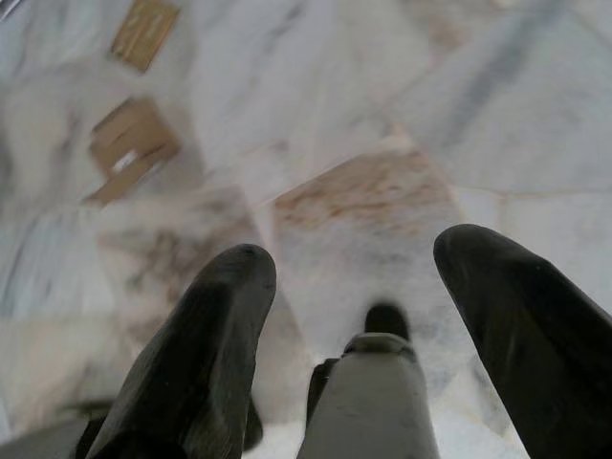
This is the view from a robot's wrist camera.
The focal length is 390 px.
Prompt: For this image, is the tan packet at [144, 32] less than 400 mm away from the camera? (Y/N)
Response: N

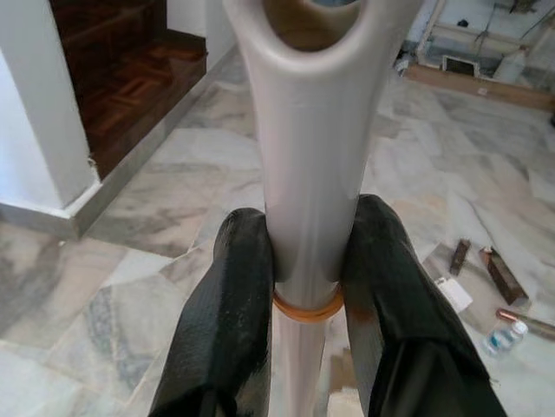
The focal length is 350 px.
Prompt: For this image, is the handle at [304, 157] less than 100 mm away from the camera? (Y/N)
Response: Y

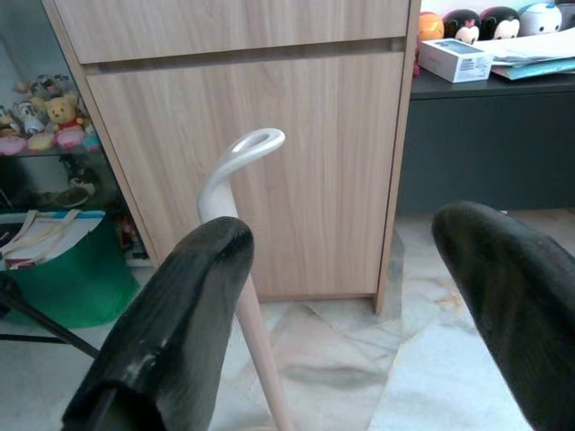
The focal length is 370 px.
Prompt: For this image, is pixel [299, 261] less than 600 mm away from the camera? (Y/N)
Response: N

